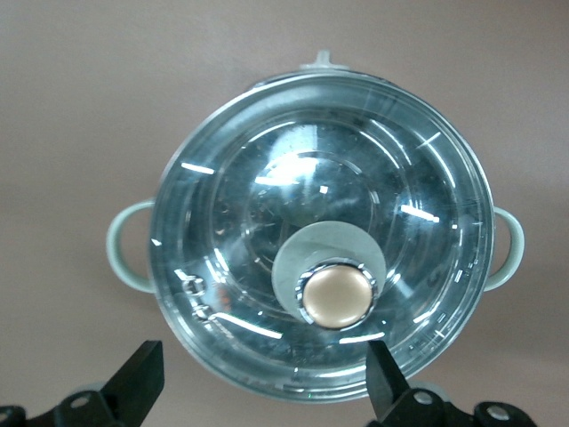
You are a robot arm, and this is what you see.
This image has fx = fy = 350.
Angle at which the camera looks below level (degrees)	76
